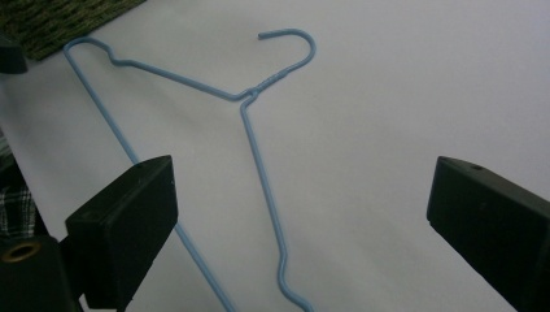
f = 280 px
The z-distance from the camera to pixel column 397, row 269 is 0.18 m.
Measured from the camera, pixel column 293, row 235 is 0.20 m away.
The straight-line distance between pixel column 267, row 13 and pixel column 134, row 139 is 0.19 m.
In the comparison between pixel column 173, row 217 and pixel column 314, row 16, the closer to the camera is pixel column 173, row 217.
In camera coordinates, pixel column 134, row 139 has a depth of 0.25 m.
